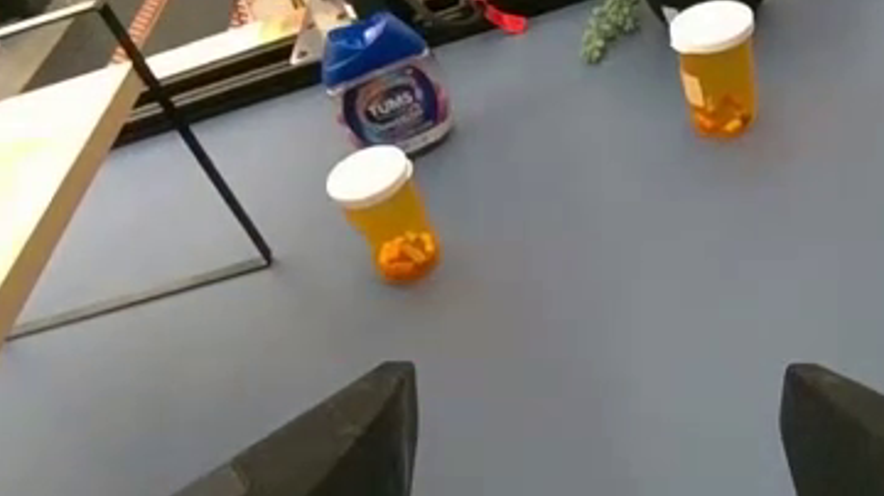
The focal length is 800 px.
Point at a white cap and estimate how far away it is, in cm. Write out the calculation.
Pixel: (710, 28)
Edges: (671, 27), (752, 27)
Apparent size = 752 - 671 = 81 px
True size: about 4.5 cm
Depth = focal length * true size / apparent size = 800 * 4.5 / 81 = 44.4 cm
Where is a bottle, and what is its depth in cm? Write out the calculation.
Pixel: (379, 65)
Edges: (360, 19), (408, 154)
Apparent size = sqrt((408 - 360)^2 + (154 - 19)^2) = 143 px
True size: about 9.0 cm
Depth = focal length * true size / apparent size = 800 * 9.0 / 143 = 50.3 cm
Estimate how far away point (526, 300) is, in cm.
41.0
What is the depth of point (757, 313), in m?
0.363
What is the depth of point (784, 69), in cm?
49.8
